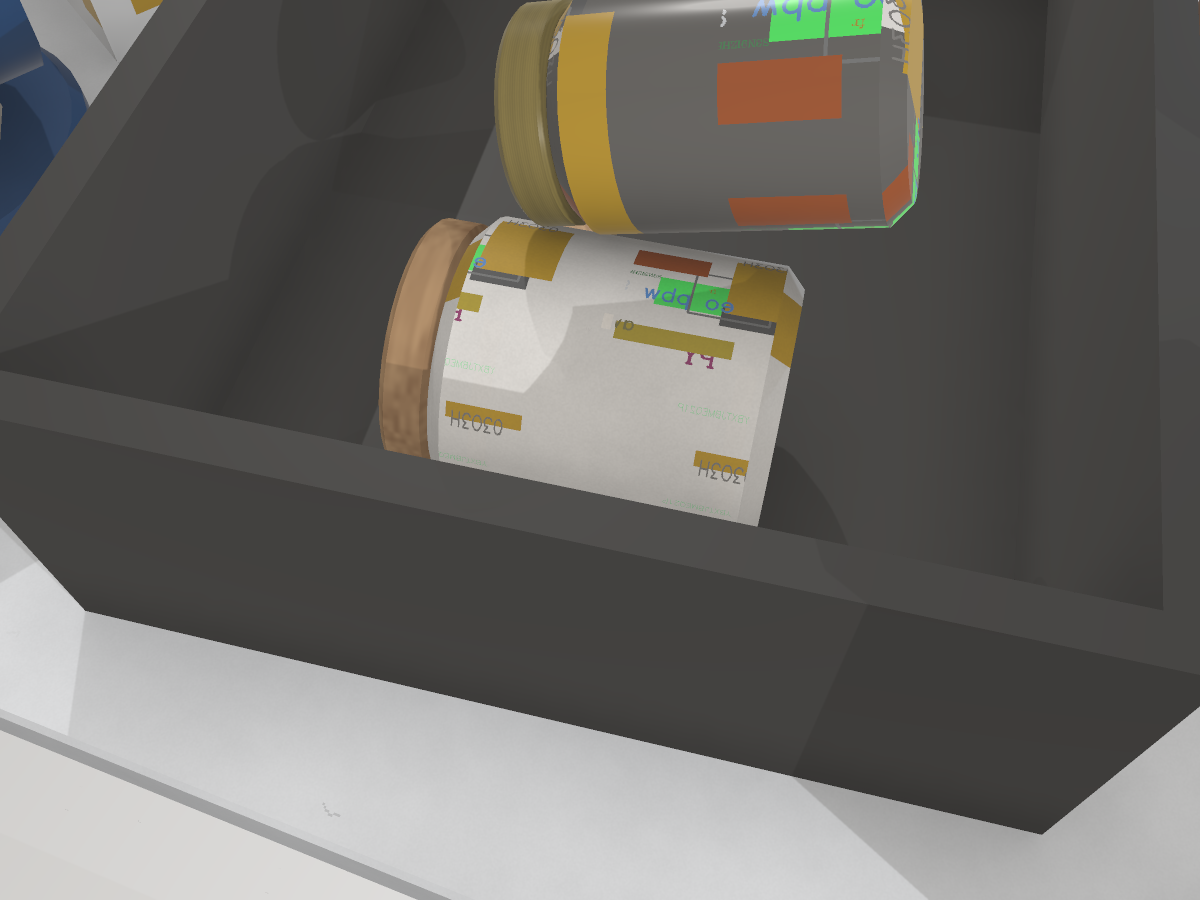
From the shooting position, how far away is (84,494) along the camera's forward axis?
0.962ft

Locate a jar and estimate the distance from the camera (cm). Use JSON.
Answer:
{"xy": [712, 113], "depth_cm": 29.1}

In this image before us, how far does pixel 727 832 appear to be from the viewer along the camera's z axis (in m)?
0.335

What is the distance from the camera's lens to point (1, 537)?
1.273 feet

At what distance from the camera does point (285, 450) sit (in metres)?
0.263

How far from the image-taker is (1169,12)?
1.124 ft

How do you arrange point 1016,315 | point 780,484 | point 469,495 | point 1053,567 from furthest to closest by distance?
point 1016,315
point 780,484
point 1053,567
point 469,495

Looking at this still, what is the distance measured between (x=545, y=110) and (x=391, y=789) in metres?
0.198

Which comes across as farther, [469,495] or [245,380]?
[245,380]

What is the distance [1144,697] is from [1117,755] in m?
0.035

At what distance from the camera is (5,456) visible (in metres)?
0.285

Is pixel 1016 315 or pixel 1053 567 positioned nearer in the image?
pixel 1053 567

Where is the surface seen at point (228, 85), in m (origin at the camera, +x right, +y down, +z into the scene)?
(-0.118, -0.116, 0.371)

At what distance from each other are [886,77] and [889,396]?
0.156m

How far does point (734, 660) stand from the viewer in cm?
28.3

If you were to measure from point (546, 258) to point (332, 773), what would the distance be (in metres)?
0.164

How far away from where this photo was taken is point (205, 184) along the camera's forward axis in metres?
0.369

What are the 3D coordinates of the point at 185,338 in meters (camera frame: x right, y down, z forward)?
(-0.134, -0.036, 0.376)
